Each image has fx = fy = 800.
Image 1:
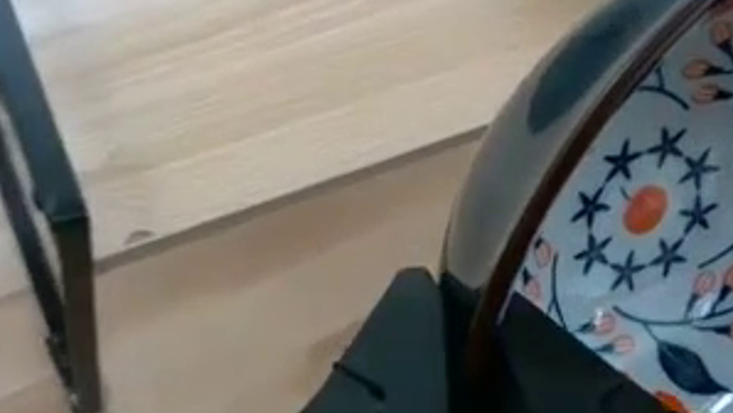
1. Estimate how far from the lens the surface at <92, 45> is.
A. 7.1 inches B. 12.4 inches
B
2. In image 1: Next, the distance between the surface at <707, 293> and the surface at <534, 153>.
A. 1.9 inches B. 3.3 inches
B
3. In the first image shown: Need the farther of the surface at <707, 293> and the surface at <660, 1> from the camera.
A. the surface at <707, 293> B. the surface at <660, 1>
A
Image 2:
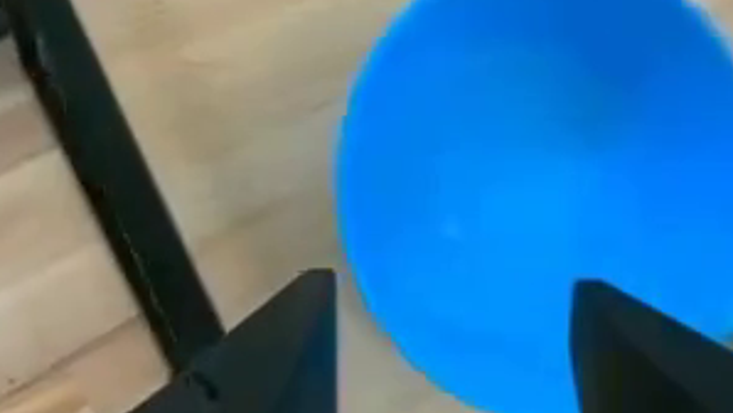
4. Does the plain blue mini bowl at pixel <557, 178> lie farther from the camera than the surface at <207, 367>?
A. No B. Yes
B
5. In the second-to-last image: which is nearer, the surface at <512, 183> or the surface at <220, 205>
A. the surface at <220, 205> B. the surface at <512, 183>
B
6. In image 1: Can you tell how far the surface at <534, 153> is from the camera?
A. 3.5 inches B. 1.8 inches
A
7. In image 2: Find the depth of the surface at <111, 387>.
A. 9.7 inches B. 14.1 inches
B
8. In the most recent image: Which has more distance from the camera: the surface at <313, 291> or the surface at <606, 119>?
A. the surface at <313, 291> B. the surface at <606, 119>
B
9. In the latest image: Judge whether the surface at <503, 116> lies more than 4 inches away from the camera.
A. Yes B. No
A
